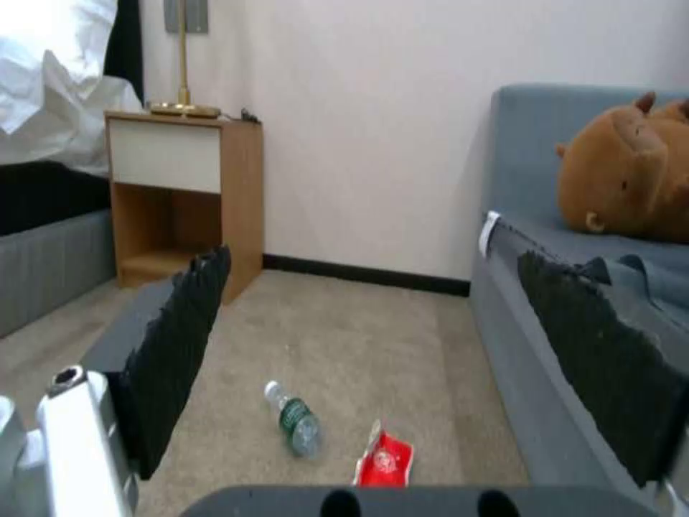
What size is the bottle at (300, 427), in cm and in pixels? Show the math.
True size ≈ 15.3 cm
Edges: (279, 383), (313, 453)
Size in pixels = √((313 − 279)² + (453 − 383)²) = 78 px
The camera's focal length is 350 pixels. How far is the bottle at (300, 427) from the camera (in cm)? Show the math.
Distance from the camera = focal length × true size / size in pixels = 350 × 15.3 / 78 = 68.7 cm
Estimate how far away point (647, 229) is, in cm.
75.4
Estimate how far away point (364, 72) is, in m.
1.272
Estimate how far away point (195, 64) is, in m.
1.373
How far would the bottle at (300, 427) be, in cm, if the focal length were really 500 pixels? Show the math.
Distance from the camera = focal length × true size / size in pixels = 500 × 15.3 / 78 = 98.1 cm
